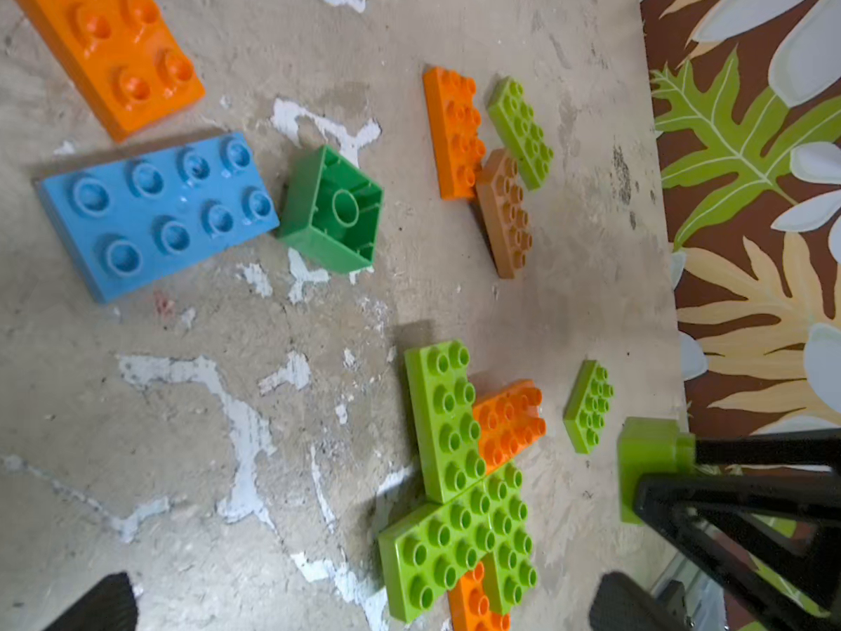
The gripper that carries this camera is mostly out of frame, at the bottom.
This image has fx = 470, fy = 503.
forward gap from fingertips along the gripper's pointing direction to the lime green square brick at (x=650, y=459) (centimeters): 7.6
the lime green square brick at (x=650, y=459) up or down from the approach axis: down
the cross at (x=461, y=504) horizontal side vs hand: right
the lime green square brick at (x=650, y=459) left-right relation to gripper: right
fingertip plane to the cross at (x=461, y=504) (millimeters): 95
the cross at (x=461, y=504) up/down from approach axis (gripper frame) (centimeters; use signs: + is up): -7.1
